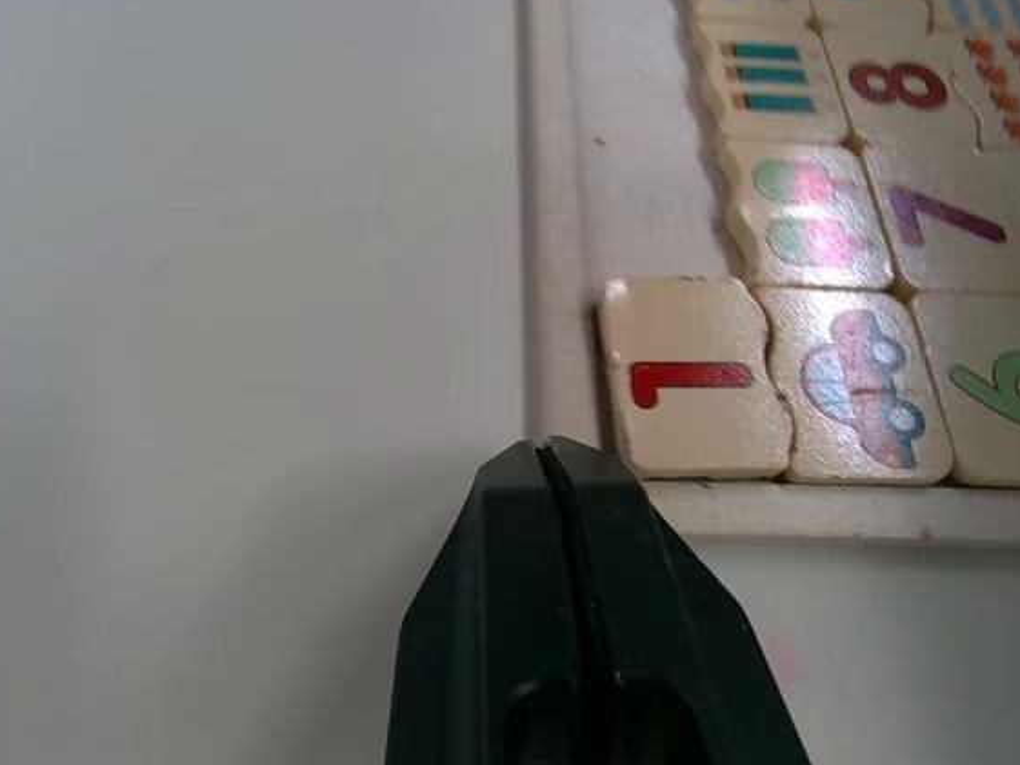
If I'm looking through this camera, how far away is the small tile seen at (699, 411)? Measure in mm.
116 millimeters
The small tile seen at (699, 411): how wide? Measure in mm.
27 millimeters
